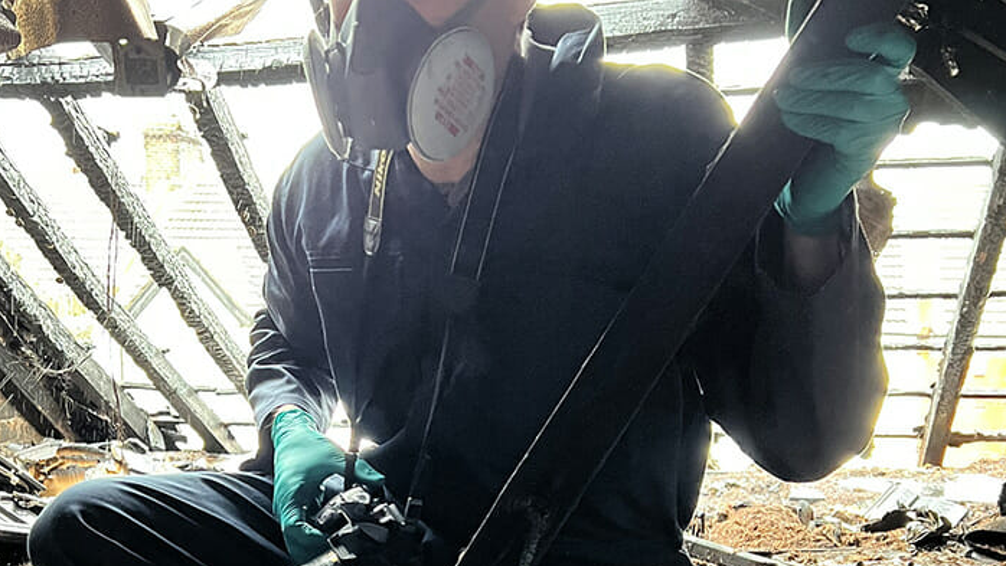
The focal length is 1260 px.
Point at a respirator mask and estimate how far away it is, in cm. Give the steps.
Pixel: (402, 75)
Edges: (316, 104), (489, 46)
Apparent size = √((489 - 316)² + (104 - 46)²) = 182 px
Physical size ≈ 19.9 cm
Depth = focal length × physical size / apparent size = 1260 × 19.9 / 182 = 137.8 cm
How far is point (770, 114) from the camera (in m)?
1.033
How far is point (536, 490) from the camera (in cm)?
111.2
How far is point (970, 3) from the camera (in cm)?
177.8
